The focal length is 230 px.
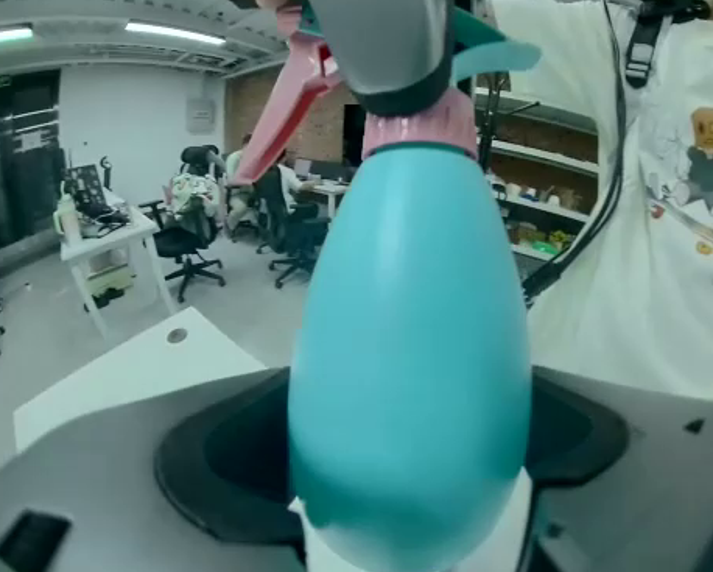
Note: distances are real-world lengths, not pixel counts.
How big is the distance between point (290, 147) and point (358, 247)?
3.979 m

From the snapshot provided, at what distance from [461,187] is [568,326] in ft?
0.839

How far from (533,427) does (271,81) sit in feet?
15.215

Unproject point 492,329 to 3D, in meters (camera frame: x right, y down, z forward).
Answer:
(0.035, 0.012, 0.055)

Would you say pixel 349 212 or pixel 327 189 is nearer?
pixel 349 212

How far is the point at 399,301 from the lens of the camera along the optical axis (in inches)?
2.16

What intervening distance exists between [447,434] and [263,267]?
2585mm

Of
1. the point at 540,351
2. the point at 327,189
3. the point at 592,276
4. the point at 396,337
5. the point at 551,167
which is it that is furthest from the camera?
the point at 327,189

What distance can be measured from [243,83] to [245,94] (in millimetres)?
229

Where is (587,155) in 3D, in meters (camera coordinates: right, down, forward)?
(2.249, -1.253, 1.401)

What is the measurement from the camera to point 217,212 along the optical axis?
195.1 centimetres

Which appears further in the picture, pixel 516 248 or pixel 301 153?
pixel 301 153

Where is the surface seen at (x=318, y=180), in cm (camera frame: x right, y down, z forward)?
(-53.9, -138.6, 293.5)

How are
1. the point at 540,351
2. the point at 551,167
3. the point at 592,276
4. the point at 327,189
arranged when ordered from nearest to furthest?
the point at 592,276
the point at 540,351
the point at 551,167
the point at 327,189

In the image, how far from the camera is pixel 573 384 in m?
0.054

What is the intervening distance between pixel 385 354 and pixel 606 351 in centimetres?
23.8

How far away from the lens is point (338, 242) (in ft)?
0.225

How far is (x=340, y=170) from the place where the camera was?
2.950 meters

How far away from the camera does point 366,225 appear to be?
0.063 metres

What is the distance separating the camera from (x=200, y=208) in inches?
67.88

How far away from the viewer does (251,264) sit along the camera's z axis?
8.056 feet

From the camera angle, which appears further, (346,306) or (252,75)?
(252,75)

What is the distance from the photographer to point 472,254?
57 mm
